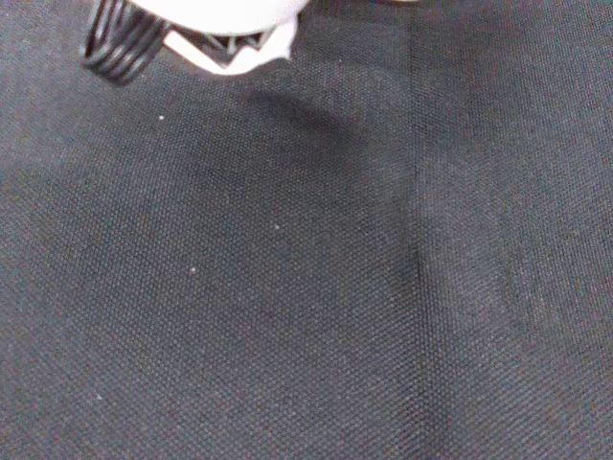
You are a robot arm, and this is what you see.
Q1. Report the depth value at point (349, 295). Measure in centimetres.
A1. 10.7 cm

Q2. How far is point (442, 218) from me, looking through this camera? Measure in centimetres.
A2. 11.6 cm

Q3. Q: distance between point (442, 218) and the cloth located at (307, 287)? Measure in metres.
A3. 0.031 m

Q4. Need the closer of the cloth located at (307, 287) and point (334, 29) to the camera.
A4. the cloth located at (307, 287)

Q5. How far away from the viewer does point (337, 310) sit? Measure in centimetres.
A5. 10.5 cm

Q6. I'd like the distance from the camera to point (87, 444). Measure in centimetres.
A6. 9.2 cm

